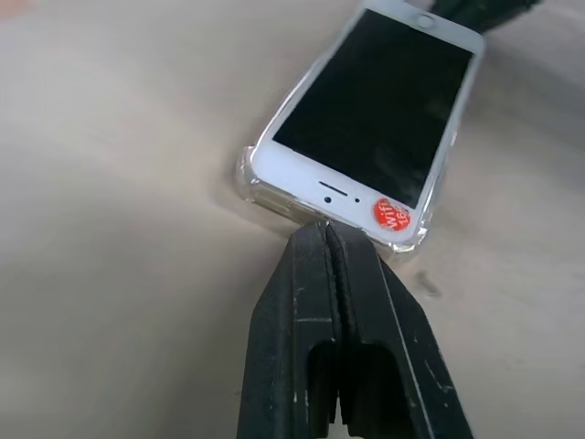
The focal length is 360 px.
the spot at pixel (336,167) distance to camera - 11.4 cm
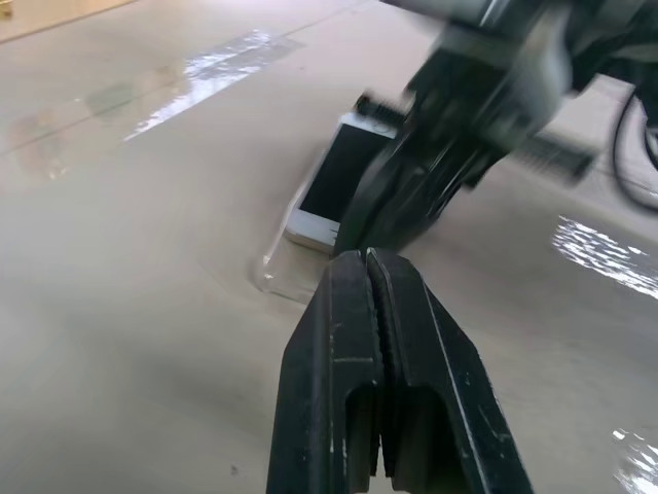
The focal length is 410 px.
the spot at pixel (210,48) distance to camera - 36.0 cm
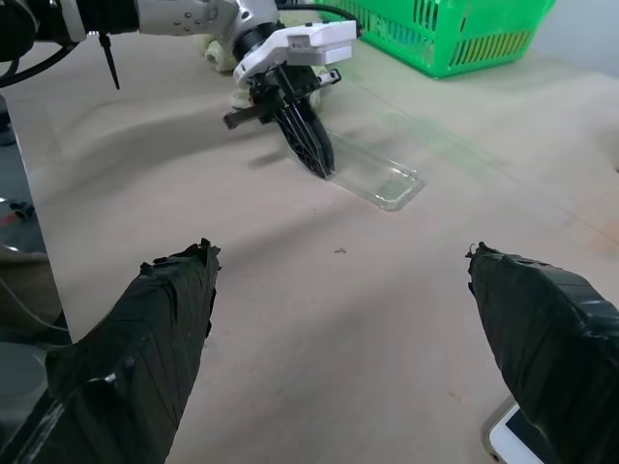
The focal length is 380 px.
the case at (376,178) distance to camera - 33.9 cm
